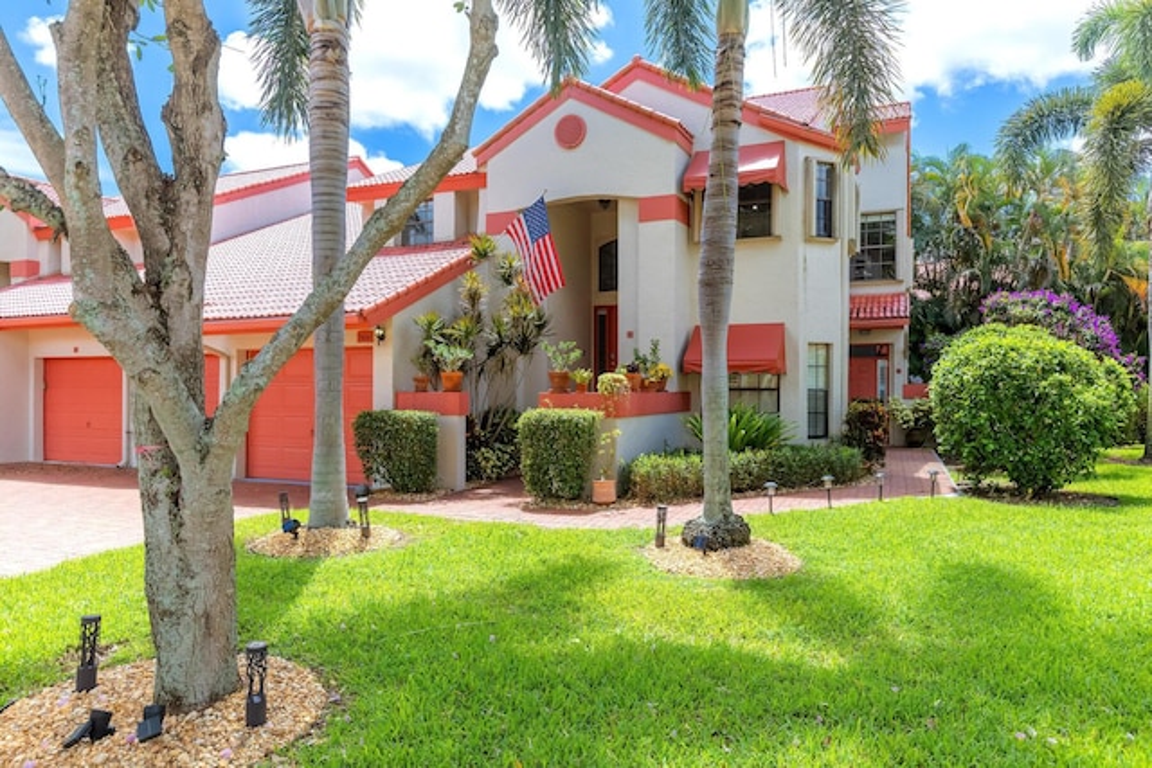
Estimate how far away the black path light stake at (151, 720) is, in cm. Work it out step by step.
Endpoints: (153, 703), (148, 741)
Actual span: about 22.1 cm
Span in the image = sqrt((153 - 148)^2 + (741 - 703)^2) = 38 px
Focal length: about 710 px
Depth = focal length * actual span / span in the image = 710 * 22.1 / 38 = 412.9 cm
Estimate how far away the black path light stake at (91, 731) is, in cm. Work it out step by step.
Endpoints: (62, 743), (114, 728)
Actual span: about 32.0 cm
Span in the image = sqrt((114 - 62)^2 + (743 - 728)^2) = 54 px
Depth = focal length * actual span / span in the image = 710 * 32.0 / 54 = 420.7 cm
